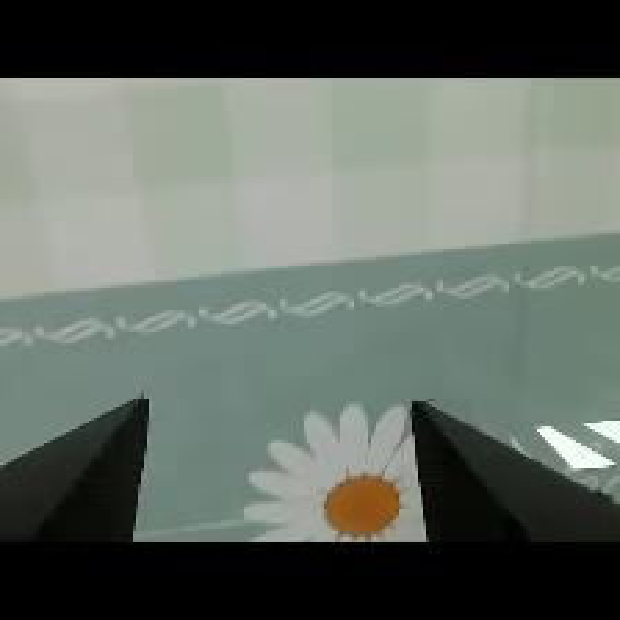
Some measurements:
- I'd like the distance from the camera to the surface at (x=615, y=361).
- The surface at (x=615, y=361) lies at roughly 12.4 inches from the camera.
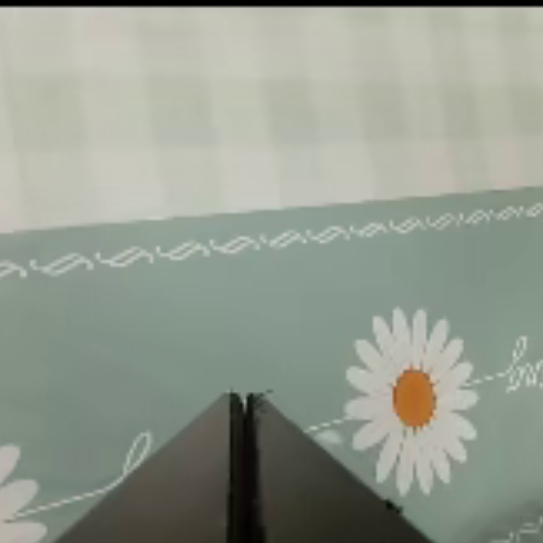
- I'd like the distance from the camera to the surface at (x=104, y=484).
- The surface at (x=104, y=484) lies at roughly 15.1 inches from the camera.
